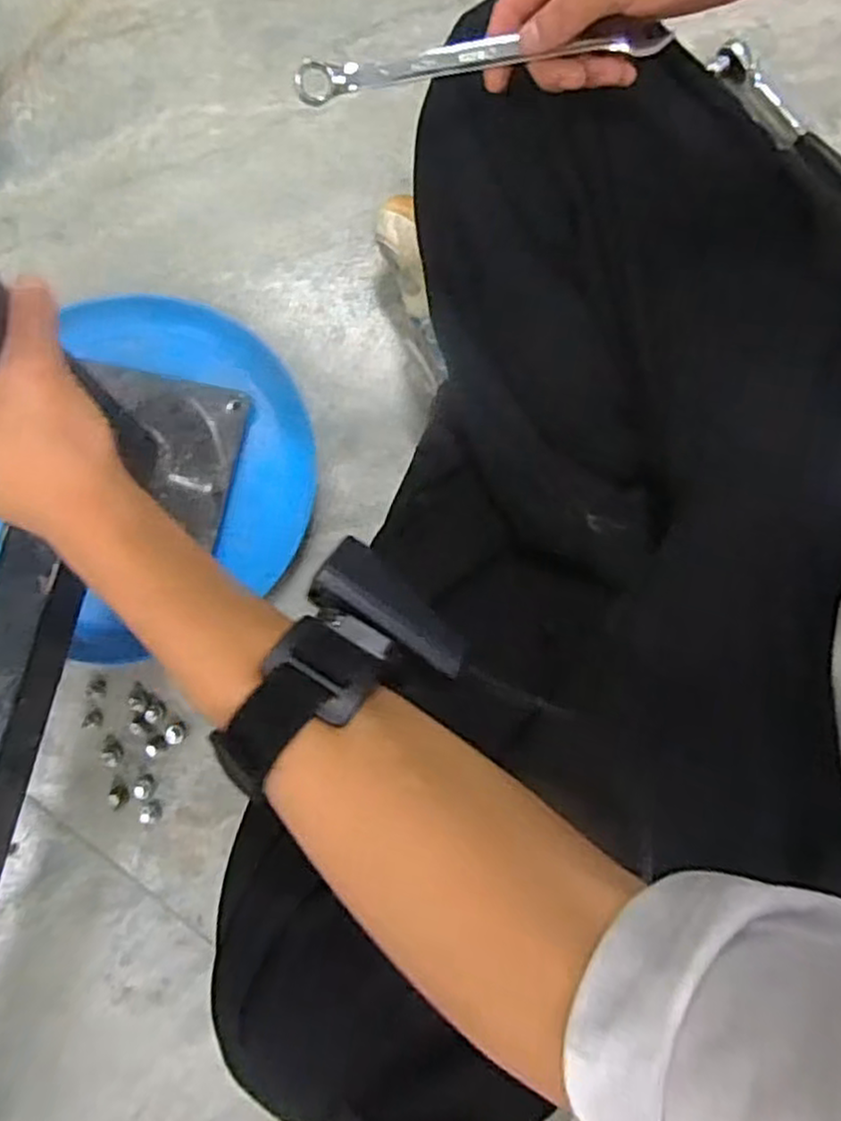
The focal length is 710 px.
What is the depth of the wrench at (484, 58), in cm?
36.2
